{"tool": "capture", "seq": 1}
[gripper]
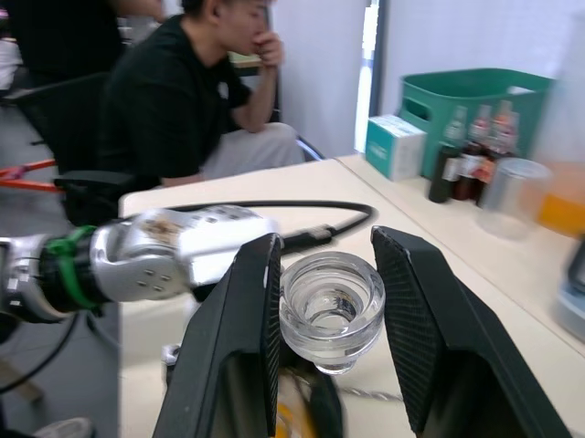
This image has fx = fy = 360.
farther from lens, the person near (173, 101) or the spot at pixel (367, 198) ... The person near (173, 101).
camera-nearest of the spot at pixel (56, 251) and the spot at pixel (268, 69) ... The spot at pixel (56, 251).
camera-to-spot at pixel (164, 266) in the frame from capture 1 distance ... 9.2 in.
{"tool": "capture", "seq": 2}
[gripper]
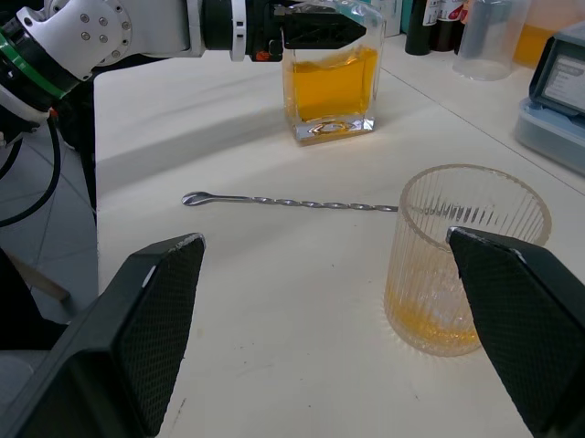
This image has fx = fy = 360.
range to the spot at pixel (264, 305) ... 9.8 in.
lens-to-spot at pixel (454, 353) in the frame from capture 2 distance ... 8.4 in.
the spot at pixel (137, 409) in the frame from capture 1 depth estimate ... 11.2 in.
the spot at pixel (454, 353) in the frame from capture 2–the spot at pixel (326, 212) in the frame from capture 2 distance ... 5.8 in.
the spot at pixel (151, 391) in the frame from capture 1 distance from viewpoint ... 11.8 in.
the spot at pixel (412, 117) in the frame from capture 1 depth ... 24.2 in.
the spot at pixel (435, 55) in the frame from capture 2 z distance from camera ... 20.6 in.
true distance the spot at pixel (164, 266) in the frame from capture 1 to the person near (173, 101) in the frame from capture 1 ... 29.4 in.
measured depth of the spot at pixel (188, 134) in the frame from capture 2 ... 16.4 in.
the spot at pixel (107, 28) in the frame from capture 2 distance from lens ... 10.4 in.
